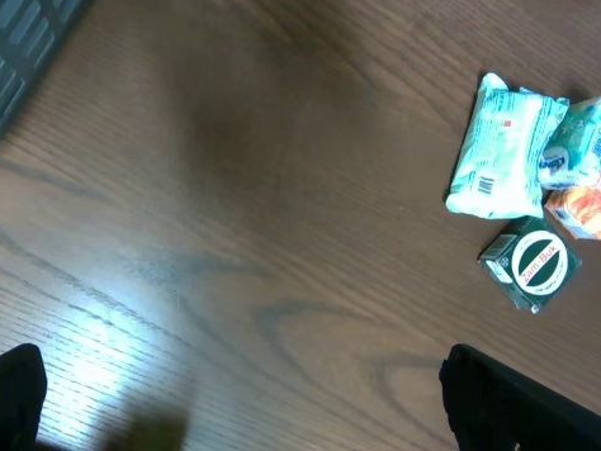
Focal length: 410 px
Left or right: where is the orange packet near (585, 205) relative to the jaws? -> Right.
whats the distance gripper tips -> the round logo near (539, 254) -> ~14.4 inches.
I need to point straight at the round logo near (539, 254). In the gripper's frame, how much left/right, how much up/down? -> 10.2 inches right, 4.2 inches down.
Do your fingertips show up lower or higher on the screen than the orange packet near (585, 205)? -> Lower.
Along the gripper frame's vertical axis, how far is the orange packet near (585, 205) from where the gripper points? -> 2.7 inches down.
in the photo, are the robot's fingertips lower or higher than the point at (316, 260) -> Lower.
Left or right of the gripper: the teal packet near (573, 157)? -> Right.
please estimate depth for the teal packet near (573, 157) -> ~13.0 inches.
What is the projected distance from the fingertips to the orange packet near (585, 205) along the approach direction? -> ~10.0 inches.
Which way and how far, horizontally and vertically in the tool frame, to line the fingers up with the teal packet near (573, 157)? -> 10.7 inches right, 1.0 inches down.
